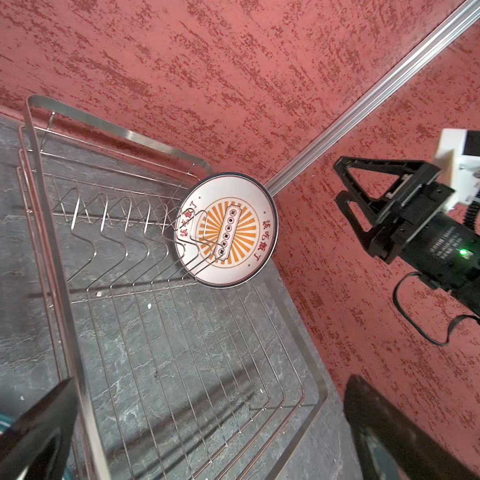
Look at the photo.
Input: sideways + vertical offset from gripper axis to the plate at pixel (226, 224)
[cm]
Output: The alignment correction needed for the plate at pixel (226, 224) in the tool frame is 3.0 centimetres to the right and 9.3 centimetres down.
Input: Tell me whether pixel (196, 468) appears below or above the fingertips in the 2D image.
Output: In the 2D image, pixel (196, 468) is below the fingertips.
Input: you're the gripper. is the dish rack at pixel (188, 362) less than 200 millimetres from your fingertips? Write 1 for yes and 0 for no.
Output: 0
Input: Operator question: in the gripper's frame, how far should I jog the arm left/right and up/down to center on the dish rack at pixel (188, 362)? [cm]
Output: Shift 2.8 centimetres to the left and 22.6 centimetres down.
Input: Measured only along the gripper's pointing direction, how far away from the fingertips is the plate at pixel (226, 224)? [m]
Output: 0.349 metres more.
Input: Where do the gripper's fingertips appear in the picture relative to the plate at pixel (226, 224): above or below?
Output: The gripper's fingertips appear below the plate at pixel (226, 224) in the picture.
